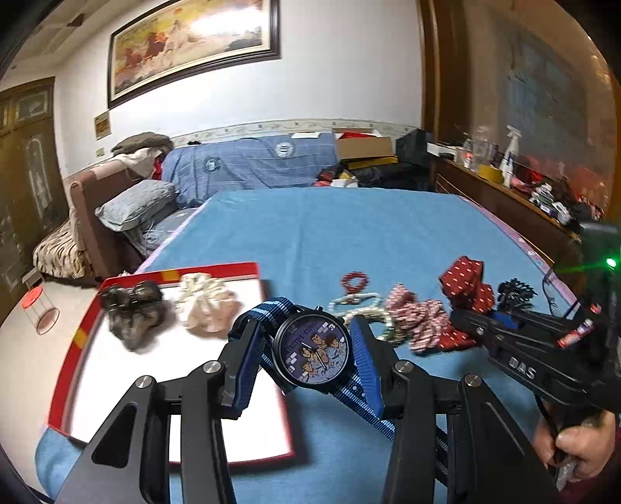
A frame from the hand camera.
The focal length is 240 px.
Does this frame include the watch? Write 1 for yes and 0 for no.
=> 1
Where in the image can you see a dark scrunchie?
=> 132,314
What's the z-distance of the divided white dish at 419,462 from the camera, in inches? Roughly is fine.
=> I can't find the divided white dish in this picture.
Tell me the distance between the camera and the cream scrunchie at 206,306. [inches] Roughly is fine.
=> About 10 inches.
